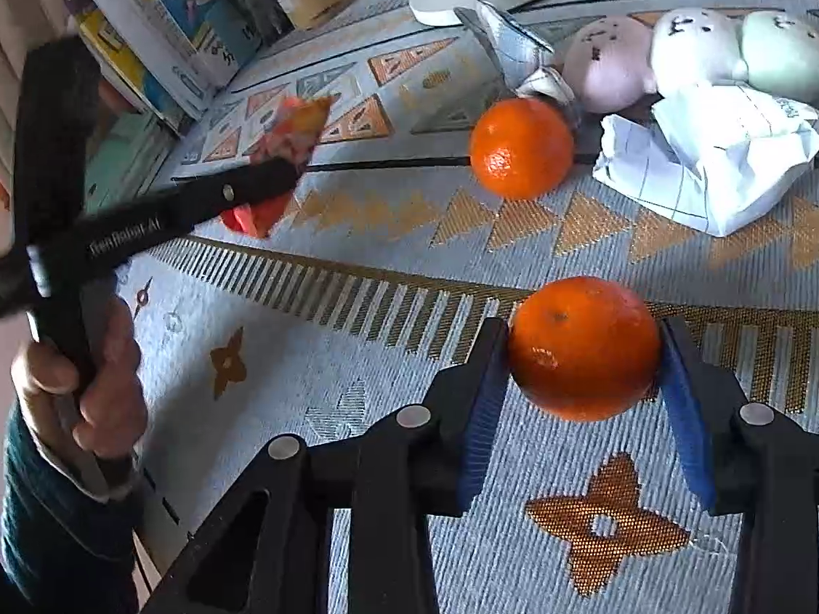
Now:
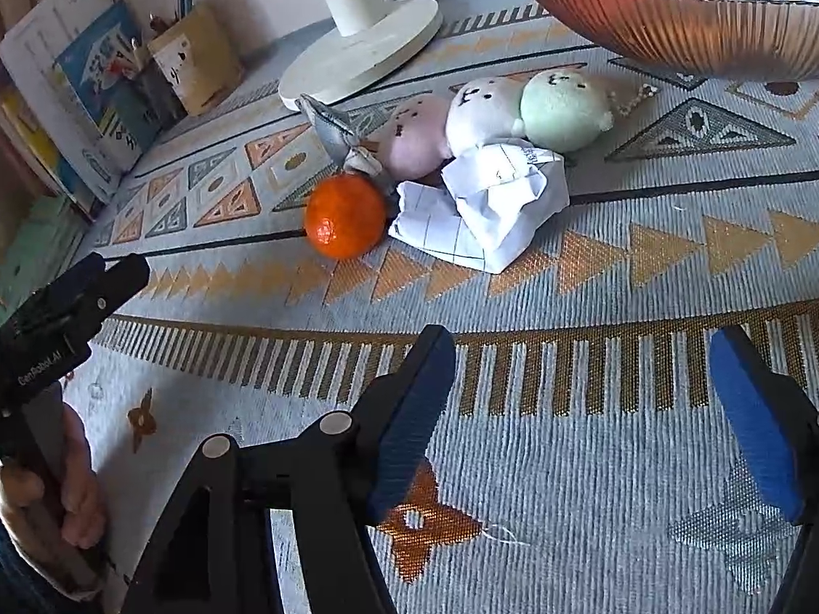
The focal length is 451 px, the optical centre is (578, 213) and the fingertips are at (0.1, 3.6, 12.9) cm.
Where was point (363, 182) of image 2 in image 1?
[551, 110]
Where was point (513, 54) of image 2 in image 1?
out of view
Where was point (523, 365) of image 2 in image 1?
[754, 350]
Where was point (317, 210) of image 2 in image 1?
[491, 137]
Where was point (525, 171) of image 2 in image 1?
[792, 125]
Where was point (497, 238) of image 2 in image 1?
[746, 199]
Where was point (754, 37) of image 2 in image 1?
out of view
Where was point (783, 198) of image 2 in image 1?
out of view
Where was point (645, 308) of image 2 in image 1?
out of view
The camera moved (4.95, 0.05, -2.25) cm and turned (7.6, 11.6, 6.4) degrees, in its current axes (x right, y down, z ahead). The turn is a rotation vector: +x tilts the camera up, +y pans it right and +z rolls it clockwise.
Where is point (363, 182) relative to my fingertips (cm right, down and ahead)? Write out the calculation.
Match in image 1: (551, 110)
Lens distortion: too large to triangulate
Depth ≈ 18.1 cm
Right of the camera ≈ -9.4 cm
Down from the camera ≈ -1.4 cm
From the fingertips = (right, down, depth) − fingertips = (-9.4, -1.4, 18.1) − (0.1, 3.6, 12.9) = (-9.5, -5.0, 5.2) cm
Between the fingers? no
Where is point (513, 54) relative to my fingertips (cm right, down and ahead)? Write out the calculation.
Match in image 1: out of view, so can't triangulate
Depth ≈ 27.9 cm
Right of the camera ≈ -4.2 cm
Down from the camera ≈ -10.4 cm
From the fingertips = (right, down, depth) − fingertips = (-4.2, -10.4, 27.9) − (0.1, 3.6, 12.9) = (-4.3, -14.0, 15.0) cm
Between the fingers? no
